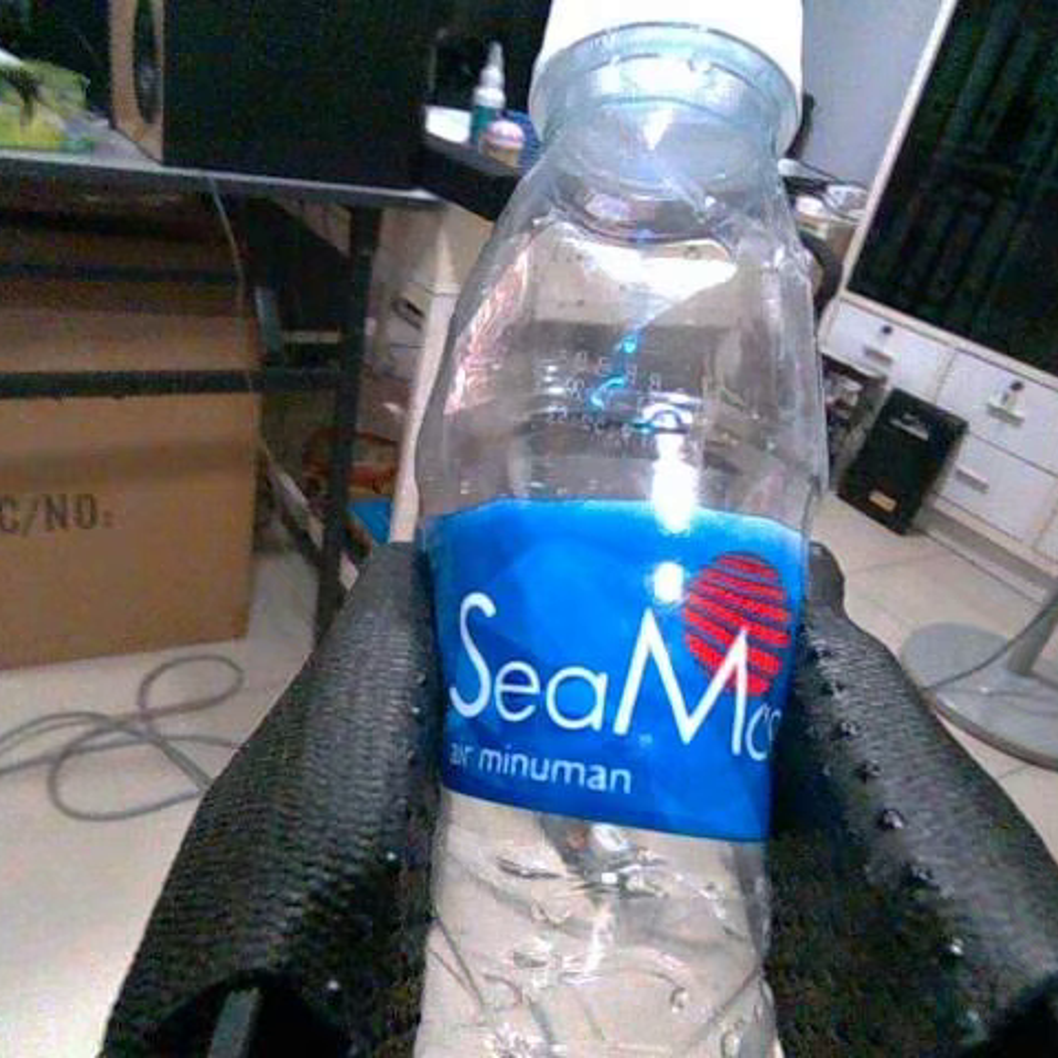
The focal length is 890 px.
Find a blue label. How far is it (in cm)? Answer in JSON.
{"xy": [618, 649], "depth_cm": 6.7}
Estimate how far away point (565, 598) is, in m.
0.067
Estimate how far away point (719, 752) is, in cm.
6.8
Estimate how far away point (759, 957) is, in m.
0.071
